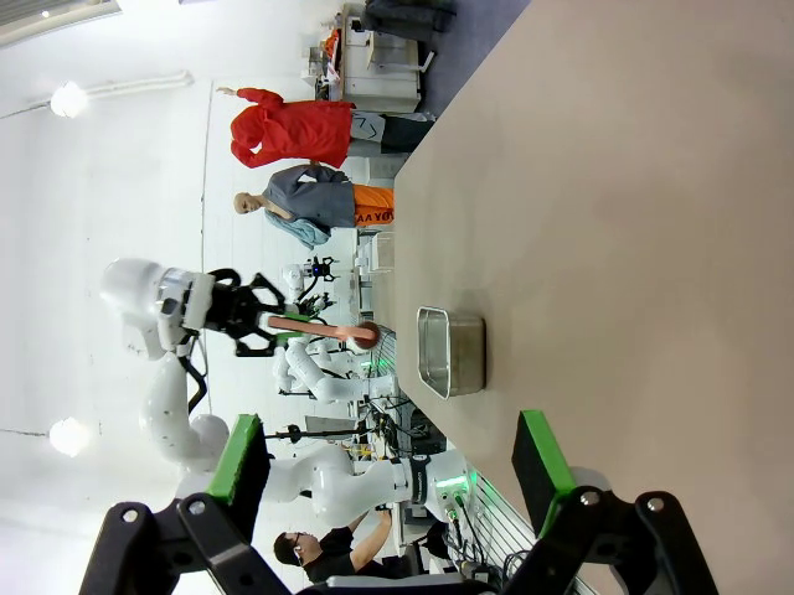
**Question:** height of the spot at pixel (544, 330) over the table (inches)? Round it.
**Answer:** Approx. 0 inches

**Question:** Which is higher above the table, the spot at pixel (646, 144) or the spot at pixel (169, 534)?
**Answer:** The spot at pixel (169, 534)

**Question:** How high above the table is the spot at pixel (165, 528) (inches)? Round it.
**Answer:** Approx. 11 inches

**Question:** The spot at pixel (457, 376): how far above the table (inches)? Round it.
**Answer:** Approx. 2 inches

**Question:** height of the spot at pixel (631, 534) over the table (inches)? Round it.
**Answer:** Approx. 7 inches

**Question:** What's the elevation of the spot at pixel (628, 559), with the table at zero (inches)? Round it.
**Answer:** Approx. 7 inches

